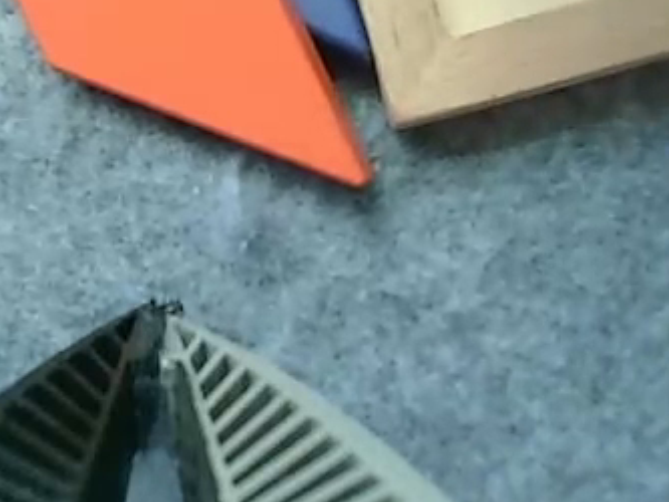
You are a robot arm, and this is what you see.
Where along the depth axis is pixel column 173, row 396, counting from the camera (centimeters)? about 11.9 cm
What is the depth value of pixel column 475, row 256 (centimeters)? about 12.9 cm
Using depth, how far is pixel column 663, row 133 from pixel column 585, row 344 (centimeters)? about 3.0 cm
Which is more close to camera, pixel column 201, row 486 or pixel column 585, row 344? pixel column 201, row 486
Report the depth value at pixel column 663, row 133. Measure in centimeters. about 12.8 cm
How far away does pixel column 171, row 348 sit from the point where this was shot (centimeters)? about 12.0 cm
